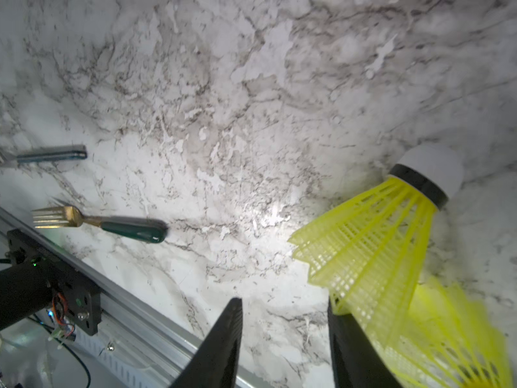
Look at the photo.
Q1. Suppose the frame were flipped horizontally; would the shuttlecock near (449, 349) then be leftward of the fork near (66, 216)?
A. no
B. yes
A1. B.

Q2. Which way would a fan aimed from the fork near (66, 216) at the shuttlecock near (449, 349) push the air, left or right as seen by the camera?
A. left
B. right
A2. B.

